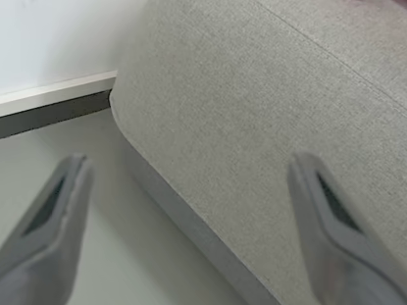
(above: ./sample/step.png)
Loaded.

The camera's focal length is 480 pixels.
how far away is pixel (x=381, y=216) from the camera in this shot 387 millimeters
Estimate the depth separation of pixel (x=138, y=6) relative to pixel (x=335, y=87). 272 millimeters
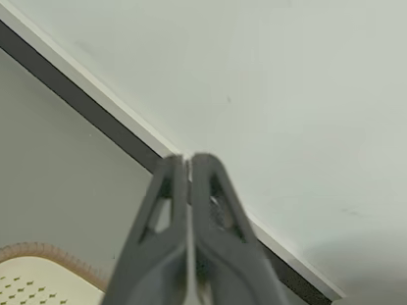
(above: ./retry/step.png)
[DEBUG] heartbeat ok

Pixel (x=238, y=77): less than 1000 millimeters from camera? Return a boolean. true
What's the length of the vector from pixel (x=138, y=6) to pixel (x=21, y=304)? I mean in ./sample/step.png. 652 millimeters
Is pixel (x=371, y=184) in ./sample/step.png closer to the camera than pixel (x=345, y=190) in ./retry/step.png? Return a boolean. true
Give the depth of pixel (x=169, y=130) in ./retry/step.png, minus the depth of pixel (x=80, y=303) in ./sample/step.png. 235 millimeters
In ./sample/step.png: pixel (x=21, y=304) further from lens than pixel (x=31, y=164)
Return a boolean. false
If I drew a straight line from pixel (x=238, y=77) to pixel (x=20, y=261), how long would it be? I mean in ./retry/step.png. 394 millimeters
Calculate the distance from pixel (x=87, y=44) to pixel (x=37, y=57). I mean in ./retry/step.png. 85 millimeters
